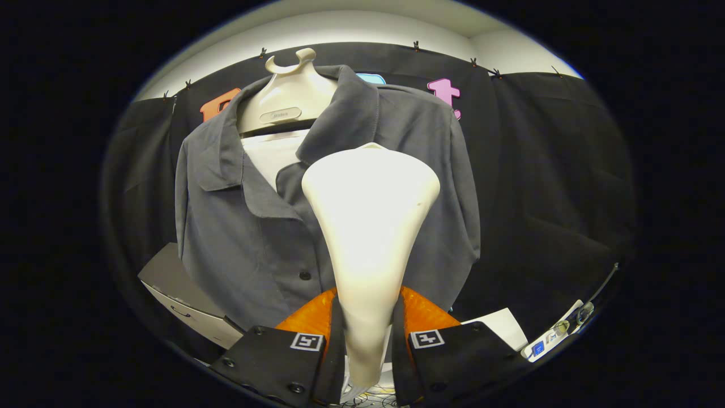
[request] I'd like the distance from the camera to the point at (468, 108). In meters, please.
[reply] 0.72
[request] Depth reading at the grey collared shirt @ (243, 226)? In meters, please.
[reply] 0.17
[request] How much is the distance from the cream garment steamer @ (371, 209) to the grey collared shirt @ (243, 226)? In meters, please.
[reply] 0.16
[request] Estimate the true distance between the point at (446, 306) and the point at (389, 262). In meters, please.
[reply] 0.17
